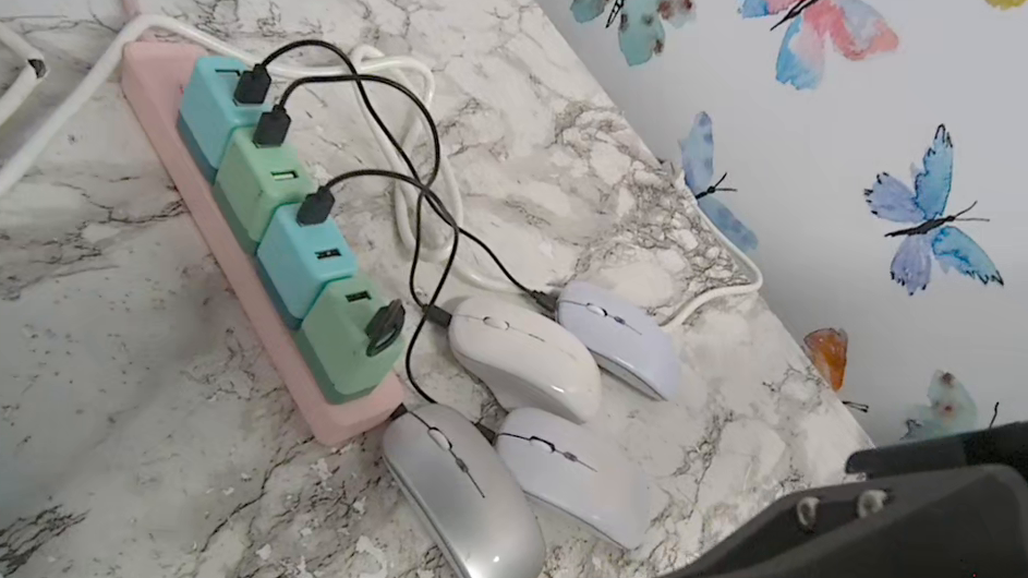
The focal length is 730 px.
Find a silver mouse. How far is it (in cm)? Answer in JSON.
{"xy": [452, 474], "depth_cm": 38.6}
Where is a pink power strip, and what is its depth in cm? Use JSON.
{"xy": [154, 61], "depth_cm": 39.4}
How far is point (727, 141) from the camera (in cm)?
75.5
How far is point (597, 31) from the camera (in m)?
0.787
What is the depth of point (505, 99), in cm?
61.7
